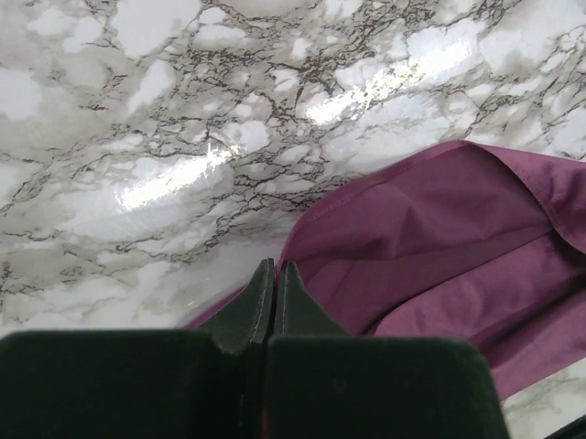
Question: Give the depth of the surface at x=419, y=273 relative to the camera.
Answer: about 0.279 meters

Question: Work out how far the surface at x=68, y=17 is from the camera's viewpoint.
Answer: about 0.221 meters

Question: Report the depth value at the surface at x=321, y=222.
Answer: about 0.249 meters

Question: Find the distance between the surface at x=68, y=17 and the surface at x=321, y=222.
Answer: about 0.207 meters

